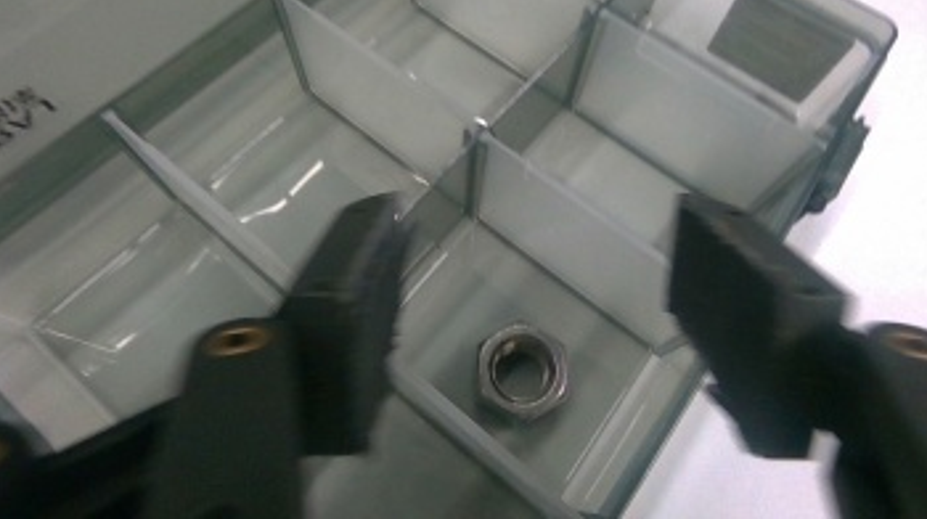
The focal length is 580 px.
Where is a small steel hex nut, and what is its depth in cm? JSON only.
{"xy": [523, 372], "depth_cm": 14.4}
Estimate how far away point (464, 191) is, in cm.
14.4
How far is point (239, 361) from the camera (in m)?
0.061
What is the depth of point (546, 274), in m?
0.156
